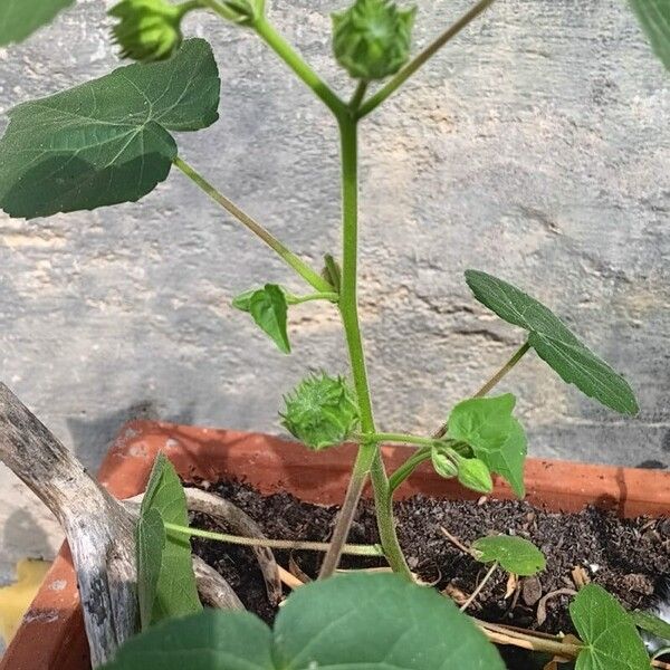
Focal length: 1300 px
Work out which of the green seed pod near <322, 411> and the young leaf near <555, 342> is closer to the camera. green seed pod
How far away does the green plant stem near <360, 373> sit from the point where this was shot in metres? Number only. 0.346
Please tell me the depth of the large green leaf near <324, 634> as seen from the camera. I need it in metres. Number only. 0.308
